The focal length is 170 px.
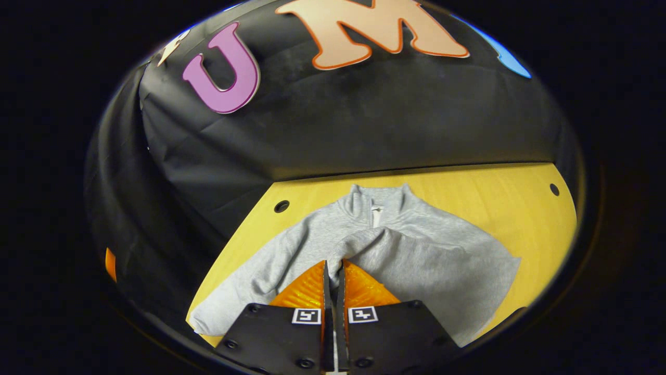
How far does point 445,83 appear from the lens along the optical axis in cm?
22.1

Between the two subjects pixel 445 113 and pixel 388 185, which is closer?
pixel 445 113

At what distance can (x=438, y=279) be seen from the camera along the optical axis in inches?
6.07

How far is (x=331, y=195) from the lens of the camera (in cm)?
48.2

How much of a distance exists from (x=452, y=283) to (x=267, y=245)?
39.7cm

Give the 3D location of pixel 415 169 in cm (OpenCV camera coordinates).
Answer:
(23.9, -7.5, 44.1)

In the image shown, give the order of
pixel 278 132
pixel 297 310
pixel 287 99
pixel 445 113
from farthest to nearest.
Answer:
pixel 278 132
pixel 287 99
pixel 445 113
pixel 297 310

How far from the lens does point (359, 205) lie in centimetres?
37.5

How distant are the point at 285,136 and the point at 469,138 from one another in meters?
0.48

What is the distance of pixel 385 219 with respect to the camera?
33.1 cm

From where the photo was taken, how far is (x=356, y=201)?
384 mm

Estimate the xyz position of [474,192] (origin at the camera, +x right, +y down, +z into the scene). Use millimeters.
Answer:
(338, 3, 298)

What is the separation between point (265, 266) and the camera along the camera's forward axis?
0.30 meters

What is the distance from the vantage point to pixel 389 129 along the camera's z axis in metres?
0.35

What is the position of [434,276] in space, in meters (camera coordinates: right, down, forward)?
(0.128, 0.122, 0.158)

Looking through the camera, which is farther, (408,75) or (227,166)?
(227,166)

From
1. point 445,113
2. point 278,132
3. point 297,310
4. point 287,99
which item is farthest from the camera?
point 278,132

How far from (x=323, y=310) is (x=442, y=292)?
0.17m

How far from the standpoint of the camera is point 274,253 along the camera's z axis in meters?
0.34

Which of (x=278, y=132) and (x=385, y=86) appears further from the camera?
(x=278, y=132)

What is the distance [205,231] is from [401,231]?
913 mm

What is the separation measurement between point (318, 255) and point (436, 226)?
23.8 cm

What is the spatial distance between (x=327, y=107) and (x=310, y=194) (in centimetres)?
29.5
